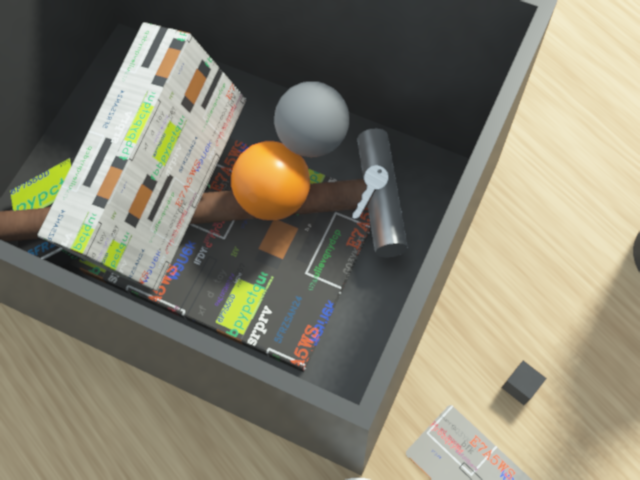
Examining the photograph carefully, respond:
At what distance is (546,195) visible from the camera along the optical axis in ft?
2.31

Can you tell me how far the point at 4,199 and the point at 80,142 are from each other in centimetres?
8.4

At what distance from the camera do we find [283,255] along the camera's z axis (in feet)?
2.20

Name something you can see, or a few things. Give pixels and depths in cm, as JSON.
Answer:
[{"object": "block", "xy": [524, 383], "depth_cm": 61.5}, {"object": "key", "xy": [372, 184], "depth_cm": 65.8}]

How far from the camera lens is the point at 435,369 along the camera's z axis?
0.65 m

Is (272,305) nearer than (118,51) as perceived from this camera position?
Yes

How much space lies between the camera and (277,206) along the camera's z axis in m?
0.61

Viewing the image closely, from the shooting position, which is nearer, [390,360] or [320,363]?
[390,360]

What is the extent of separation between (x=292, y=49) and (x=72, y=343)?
31.0cm

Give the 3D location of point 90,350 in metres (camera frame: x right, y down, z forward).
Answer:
(-0.190, 0.092, 0.663)

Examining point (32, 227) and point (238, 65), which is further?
point (238, 65)

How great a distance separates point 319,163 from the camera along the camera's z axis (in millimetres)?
719

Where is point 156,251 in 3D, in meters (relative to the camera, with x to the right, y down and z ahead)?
(-0.122, 0.009, 0.595)

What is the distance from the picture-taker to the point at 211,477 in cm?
62.1

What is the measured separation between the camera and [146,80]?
0.55 m

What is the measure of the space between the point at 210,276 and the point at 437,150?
9.14 inches

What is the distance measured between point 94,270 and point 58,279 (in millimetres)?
223

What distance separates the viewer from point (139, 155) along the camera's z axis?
0.55 m
